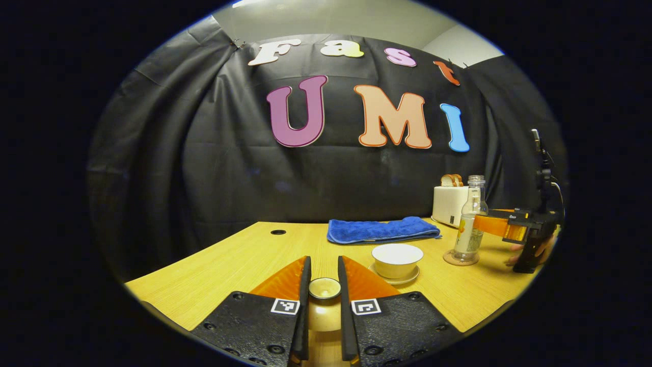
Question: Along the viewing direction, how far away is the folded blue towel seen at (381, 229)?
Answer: Approx. 419 millimetres

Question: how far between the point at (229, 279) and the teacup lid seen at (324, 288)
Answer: Approx. 210 millimetres

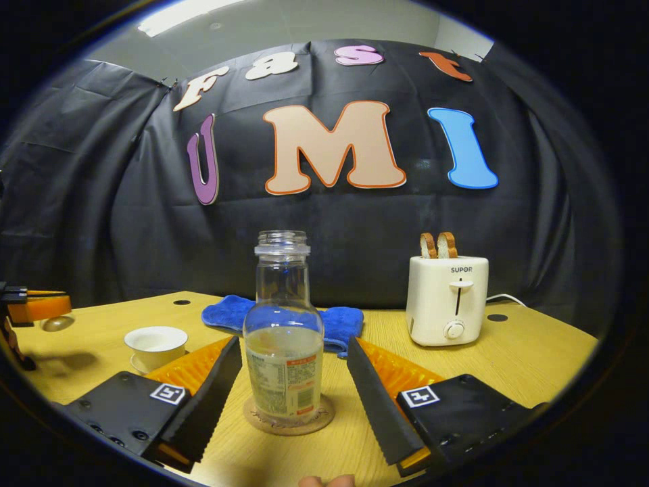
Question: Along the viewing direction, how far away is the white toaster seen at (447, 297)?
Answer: Approx. 310 millimetres

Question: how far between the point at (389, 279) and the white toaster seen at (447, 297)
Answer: Approx. 264 millimetres

